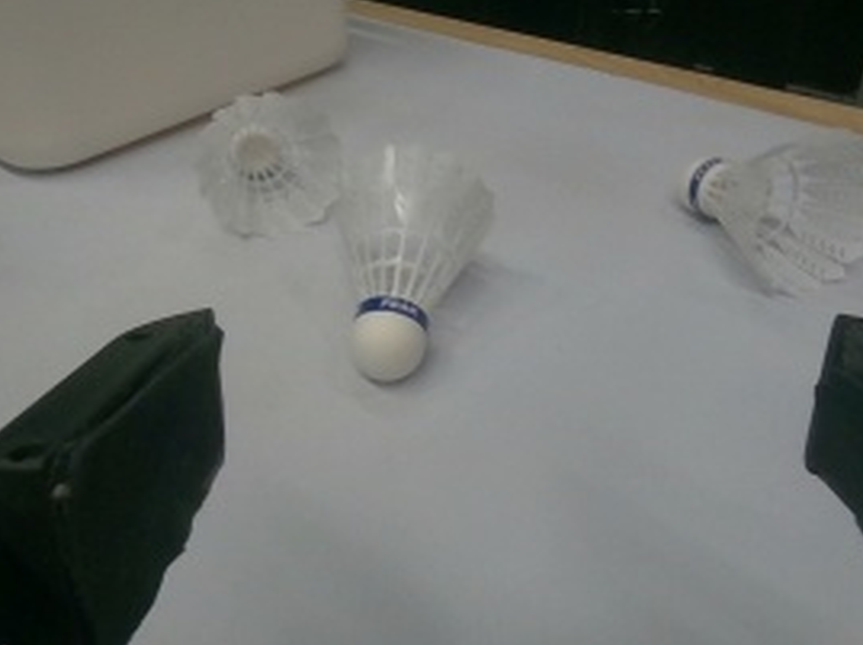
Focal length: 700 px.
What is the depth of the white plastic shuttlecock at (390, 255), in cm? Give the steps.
Actual span ~ 7.2 cm
Edges: (353, 330), (442, 155)
Span in the image = sqrt((442 - 353)**2 + (330 - 155)**2) = 196 px
Distance from the camera = focal length * actual span / span in the image = 700 * 7.2 / 196 = 25.7 cm
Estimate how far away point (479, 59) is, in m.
0.50
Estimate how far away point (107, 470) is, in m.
0.06
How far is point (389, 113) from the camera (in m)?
0.43
